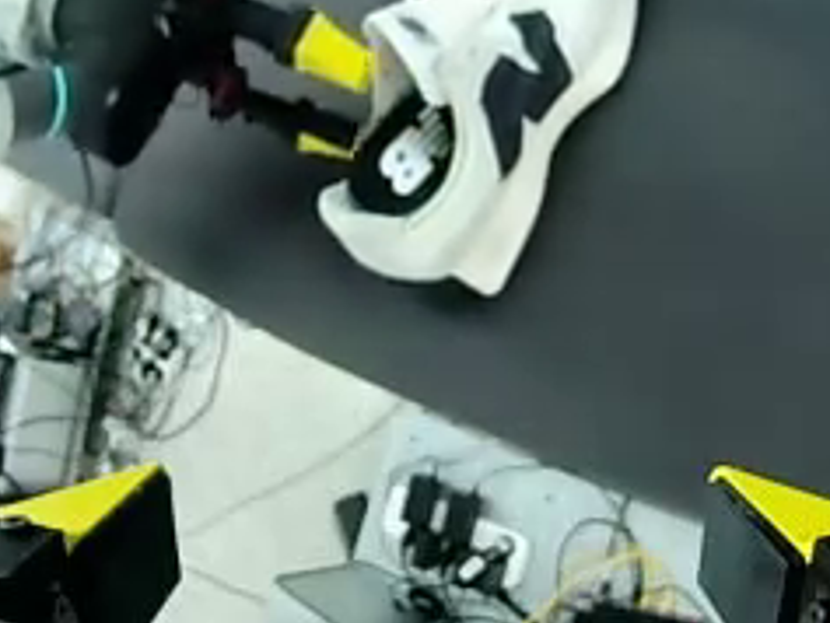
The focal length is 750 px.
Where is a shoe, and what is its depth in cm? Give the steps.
Pixel: (502, 40)
Endpoints: (374, 13), (570, 122)
Span in pixels = sqrt((570 - 374)**2 + (122 - 13)**2) = 224 px
Actual span ~ 13.6 cm
Distance = focal length * actual span / span in pixels = 750 * 13.6 / 224 = 45.5 cm
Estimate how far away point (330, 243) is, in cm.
56.2
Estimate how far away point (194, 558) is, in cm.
168.4
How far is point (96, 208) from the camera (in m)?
0.80
